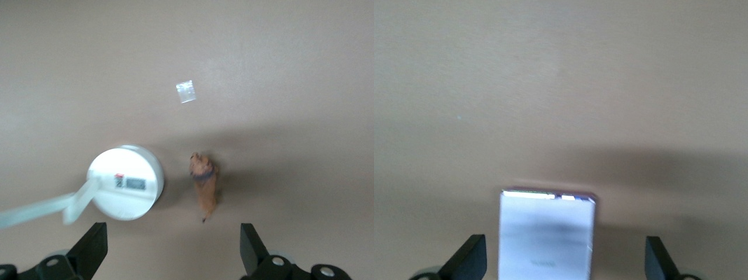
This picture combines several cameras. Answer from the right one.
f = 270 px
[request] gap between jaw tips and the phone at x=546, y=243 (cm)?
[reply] roughly 6.0 cm
